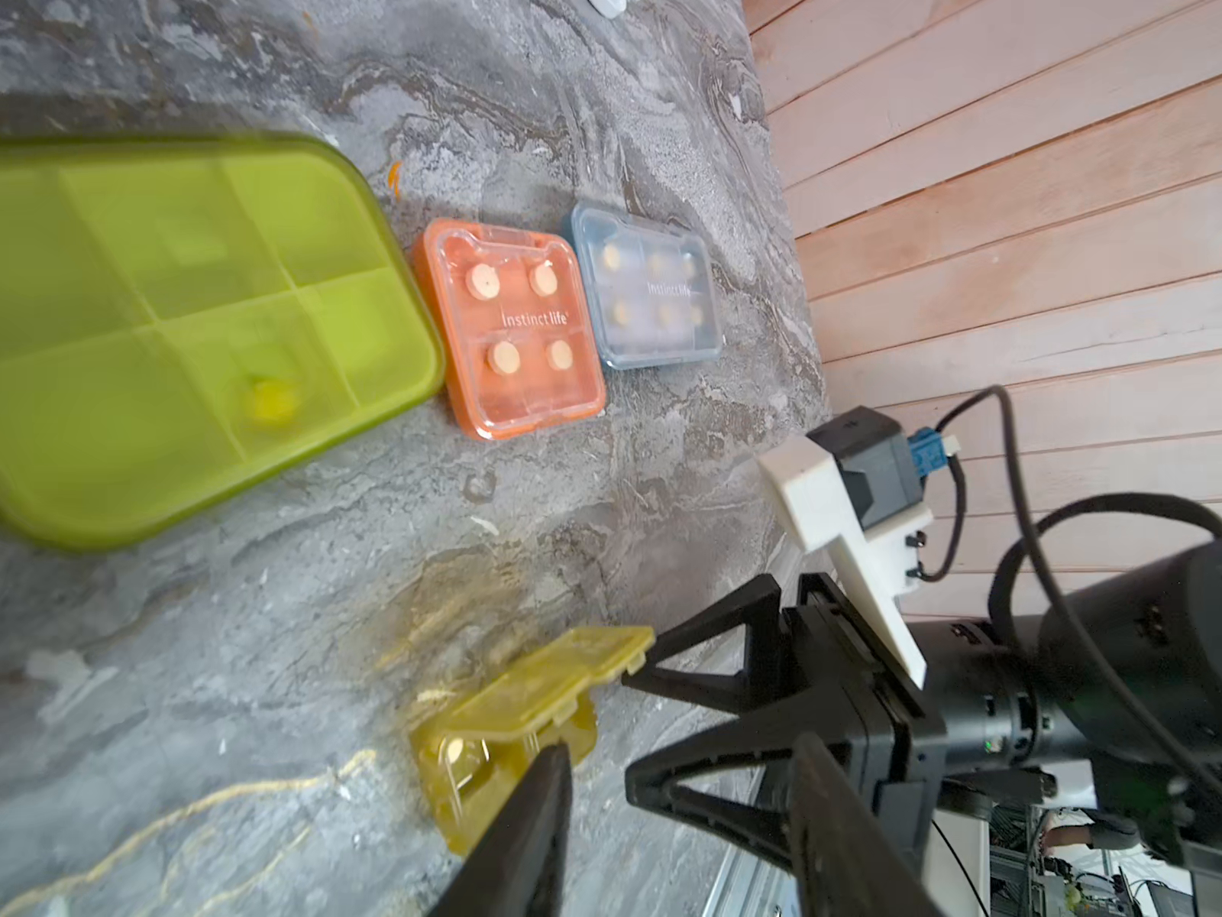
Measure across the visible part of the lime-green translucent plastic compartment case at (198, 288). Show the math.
Physical size: about 7.5 cm
Endpoints: (195, 140), (204, 504)
Size in the image = sqrt((204 - 195)^2 + (504 - 140)^2) = 364 px
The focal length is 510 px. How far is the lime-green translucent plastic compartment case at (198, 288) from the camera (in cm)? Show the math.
Distance = focal length * physical size / size in the image = 510 * 7.5 / 364 = 10.5 cm
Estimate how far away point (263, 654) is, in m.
0.131
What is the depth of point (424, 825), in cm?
16.0
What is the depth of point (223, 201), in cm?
11.4
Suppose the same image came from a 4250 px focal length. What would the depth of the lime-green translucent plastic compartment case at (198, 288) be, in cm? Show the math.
Distance = focal length * physical size / size in the image = 4250 * 7.5 / 364 = 87.6 cm
